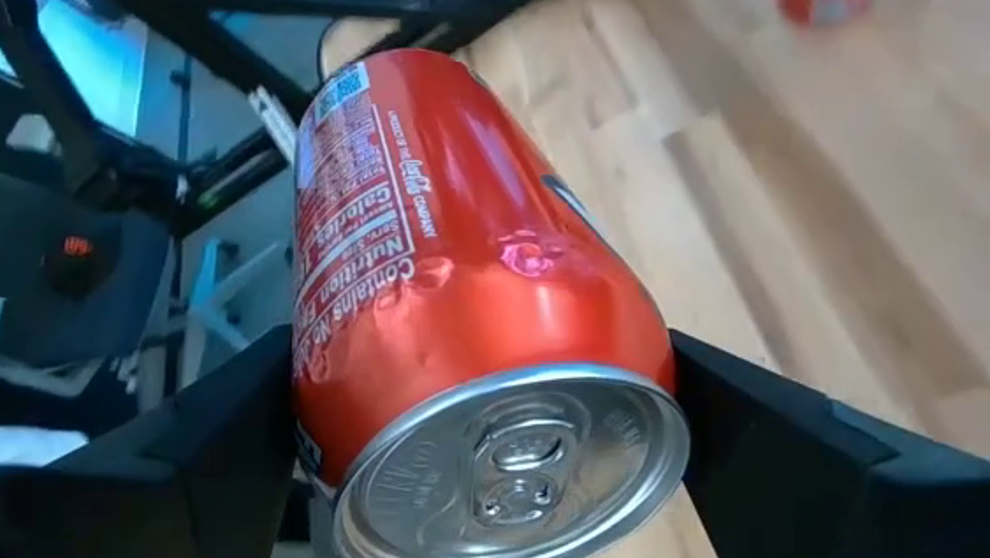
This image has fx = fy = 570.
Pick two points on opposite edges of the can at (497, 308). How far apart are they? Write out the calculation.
Actual size ~ 5.7 cm
Edge pixels: (296, 308), (656, 308)
Size in the image = 656 - 296 = 360 px
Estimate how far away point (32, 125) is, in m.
1.55
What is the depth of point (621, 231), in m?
0.43
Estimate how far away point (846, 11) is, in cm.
38.7
